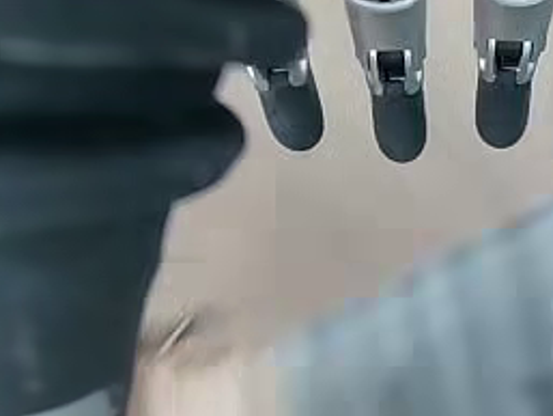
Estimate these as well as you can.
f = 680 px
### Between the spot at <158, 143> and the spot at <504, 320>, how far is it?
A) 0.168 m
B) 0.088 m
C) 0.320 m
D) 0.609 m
D

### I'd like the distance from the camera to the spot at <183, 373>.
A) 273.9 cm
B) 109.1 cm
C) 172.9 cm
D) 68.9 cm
D

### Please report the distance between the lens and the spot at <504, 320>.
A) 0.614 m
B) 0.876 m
A

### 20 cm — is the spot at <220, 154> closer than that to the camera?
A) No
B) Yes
B

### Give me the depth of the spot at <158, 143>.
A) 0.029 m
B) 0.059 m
B

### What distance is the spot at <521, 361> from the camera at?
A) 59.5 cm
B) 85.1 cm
A

